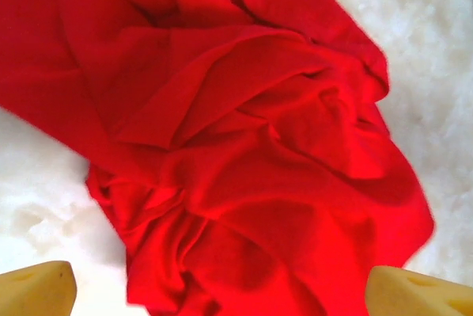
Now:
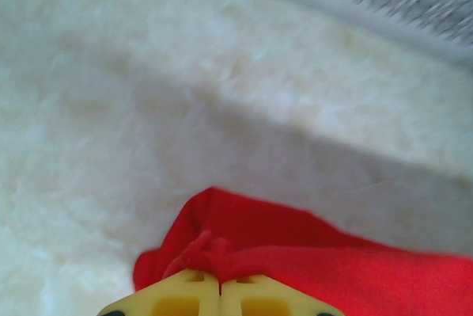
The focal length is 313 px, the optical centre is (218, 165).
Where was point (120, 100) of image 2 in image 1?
out of view
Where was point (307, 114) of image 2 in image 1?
out of view
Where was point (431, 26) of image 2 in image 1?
out of view
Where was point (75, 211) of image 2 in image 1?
out of view
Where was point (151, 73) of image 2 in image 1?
out of view
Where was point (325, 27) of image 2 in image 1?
out of view
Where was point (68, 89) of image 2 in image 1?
out of view
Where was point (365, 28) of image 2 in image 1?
out of view
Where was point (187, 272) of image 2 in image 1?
on the gripper
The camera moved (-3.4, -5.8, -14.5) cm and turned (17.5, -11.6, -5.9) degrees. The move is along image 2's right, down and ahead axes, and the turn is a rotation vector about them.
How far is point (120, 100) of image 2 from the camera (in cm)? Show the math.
Same point in image 1: out of view, so can't triangulate
Depth ≈ 36.5 cm
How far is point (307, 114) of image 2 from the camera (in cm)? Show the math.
Same point in image 1: out of view, so can't triangulate
Depth ≈ 43.1 cm
